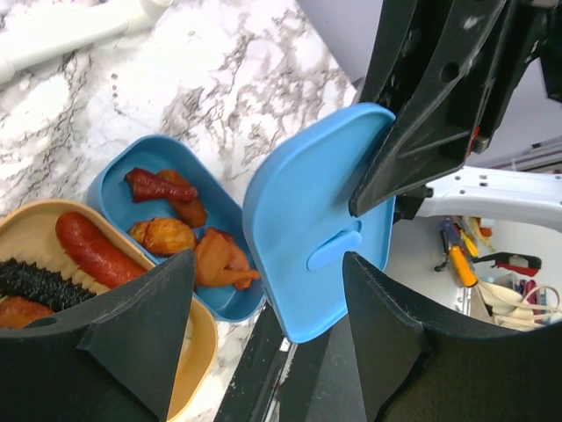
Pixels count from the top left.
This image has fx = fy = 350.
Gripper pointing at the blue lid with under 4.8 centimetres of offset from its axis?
Yes

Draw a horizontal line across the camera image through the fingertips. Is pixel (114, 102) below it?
No.

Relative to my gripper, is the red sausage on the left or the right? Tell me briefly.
Left, as far as I can tell.

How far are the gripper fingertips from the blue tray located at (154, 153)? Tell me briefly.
Close to 22 centimetres.

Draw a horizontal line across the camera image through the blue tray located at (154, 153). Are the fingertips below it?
Yes.

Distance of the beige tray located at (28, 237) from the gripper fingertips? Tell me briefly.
Looks like 21 centimetres.

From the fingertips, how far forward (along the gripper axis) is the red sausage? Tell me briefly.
7 centimetres more.

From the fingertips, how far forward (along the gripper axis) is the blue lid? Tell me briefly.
Approximately 3 centimetres.

